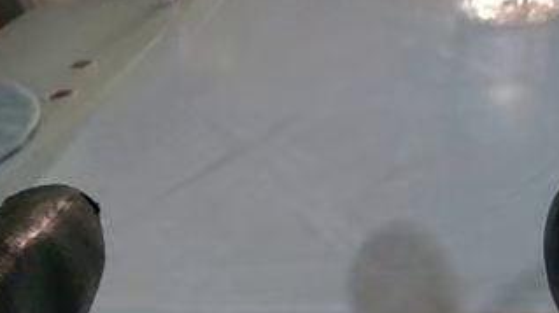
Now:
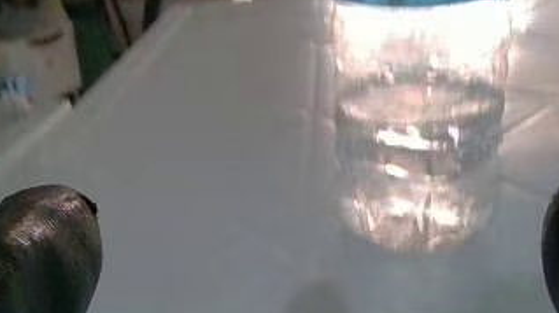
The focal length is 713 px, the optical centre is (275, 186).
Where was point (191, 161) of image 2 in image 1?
out of view
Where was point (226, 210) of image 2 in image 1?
[358, 21]
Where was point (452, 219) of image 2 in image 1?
out of view
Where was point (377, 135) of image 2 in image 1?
out of view
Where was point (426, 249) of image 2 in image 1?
[526, 25]
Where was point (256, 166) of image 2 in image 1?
out of view
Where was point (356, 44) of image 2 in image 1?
out of view
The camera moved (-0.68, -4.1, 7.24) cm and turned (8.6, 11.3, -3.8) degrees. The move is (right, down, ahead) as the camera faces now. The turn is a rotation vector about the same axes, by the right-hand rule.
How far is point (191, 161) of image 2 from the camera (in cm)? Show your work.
Same point in image 1: out of view, so can't triangulate
Estimated depth ≈ 37.6 cm
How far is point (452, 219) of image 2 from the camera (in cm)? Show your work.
Same point in image 1: out of view, so can't triangulate
Estimated depth ≈ 26.6 cm
